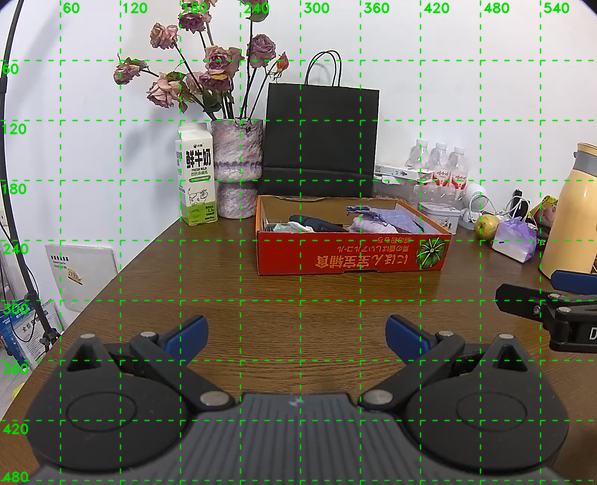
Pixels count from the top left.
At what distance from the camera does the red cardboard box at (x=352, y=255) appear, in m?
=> Approximately 0.418 meters
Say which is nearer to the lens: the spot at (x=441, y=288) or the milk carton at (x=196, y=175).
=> The spot at (x=441, y=288)
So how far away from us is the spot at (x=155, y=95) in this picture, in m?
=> Approximately 0.428 meters
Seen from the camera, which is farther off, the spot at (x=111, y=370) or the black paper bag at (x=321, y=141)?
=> The black paper bag at (x=321, y=141)
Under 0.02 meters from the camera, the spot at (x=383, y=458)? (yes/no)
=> No
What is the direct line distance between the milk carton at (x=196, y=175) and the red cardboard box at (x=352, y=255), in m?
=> Approximately 0.387 meters
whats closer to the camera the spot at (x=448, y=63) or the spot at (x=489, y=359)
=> The spot at (x=489, y=359)
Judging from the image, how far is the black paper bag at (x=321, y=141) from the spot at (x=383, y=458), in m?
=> Approximately 0.616 meters
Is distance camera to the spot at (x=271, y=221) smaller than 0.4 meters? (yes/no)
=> No
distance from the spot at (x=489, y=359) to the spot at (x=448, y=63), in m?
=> Approximately 0.838 meters
